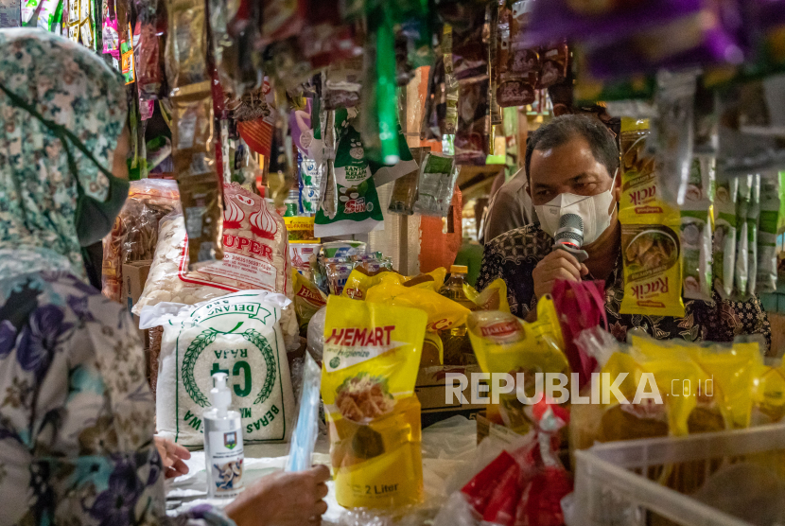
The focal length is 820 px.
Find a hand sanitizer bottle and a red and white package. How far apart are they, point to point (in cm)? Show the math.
Hand sanitizer bottle: at (222, 442), depth: about 113.7 cm
Red and white package: at (237, 263), depth: about 151.4 cm
Offset in the image plane: about 25.2 cm
Depth offset = 151.4 - 113.7 = 37.7 cm
Straight-line distance = sqrt(offset in the image plane^2 + depth offset^2) = sqrt(25.2^2 + 37.7^2) = 45.3 cm
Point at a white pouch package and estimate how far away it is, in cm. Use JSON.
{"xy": [225, 351], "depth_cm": 133.8}
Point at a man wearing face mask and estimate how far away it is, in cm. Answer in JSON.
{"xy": [591, 197], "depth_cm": 151.2}
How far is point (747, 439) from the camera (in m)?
0.96
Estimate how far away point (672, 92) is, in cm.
78.7
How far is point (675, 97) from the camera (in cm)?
78.9
